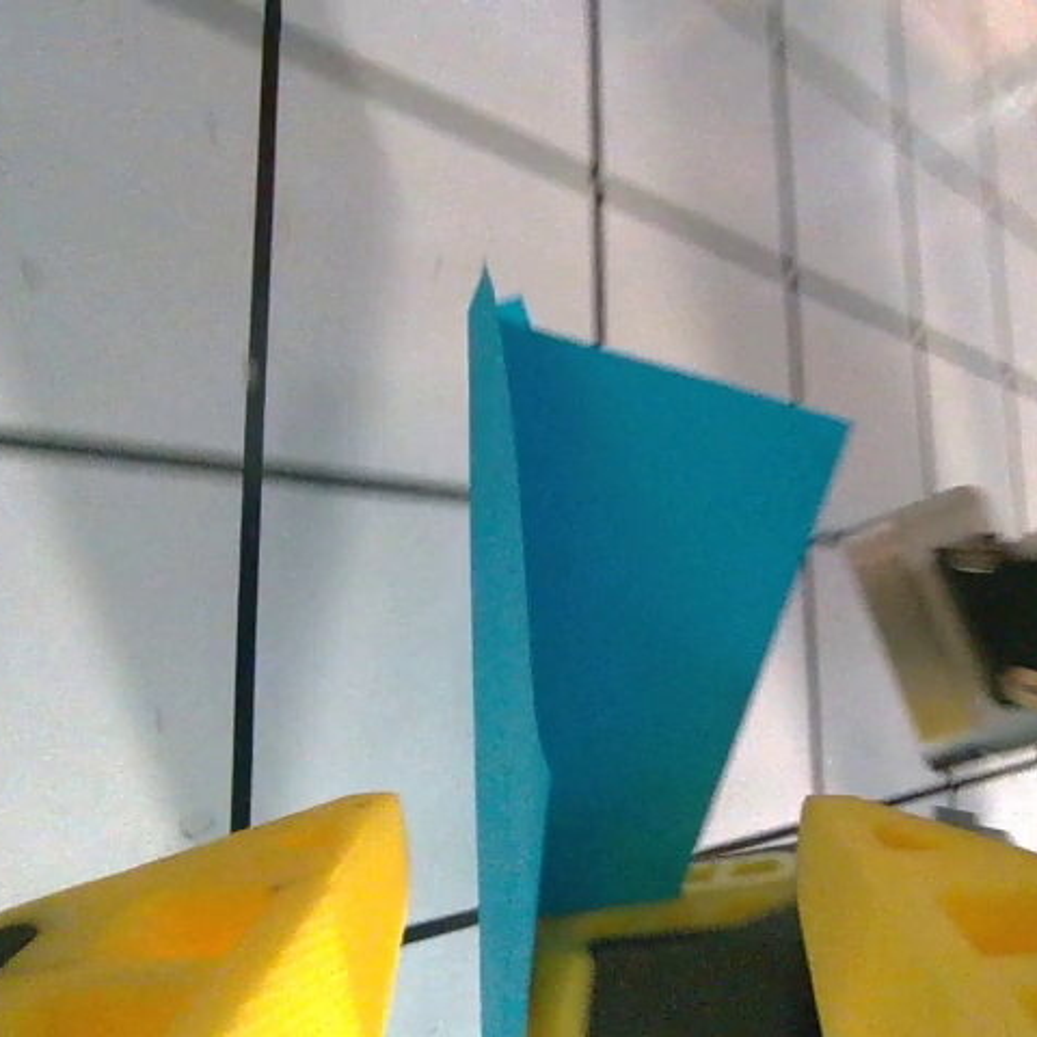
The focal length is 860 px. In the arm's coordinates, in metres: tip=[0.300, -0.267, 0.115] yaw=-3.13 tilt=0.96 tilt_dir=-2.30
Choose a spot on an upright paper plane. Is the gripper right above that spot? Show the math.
Upright paper plane: pixel (642, 586)
Spot straight below the gripper: (231, 770)
Gap right in the picture ≈ 0.042 m
Gap up in the picture ≈ 0.034 m
Picture right, in the arm's axes = (cos(yaw), sin(yaw)) = (cos(-3.13), sin(-3.13)) = (-1.000, -0.012)
Picture up, in the arm's axes = (-sin(yaw), cos(yaw)) = (0.012, -1.000)
Move = gap right × picture right + gap up × picture up = 0.042 × (-1.000, -0.012) + 0.034 × (0.012, -1.000) = (-0.042, -0.035) m
New position = tip + move = (0.300, -0.267) + (-0.042, -0.035) = (0.258, -0.302) m
Length of the move = √((-0.042)² + (-0.035)²) = 0.055 m
Lined up (within 0.02 m)? 0.055 ≥ 0.02, so no
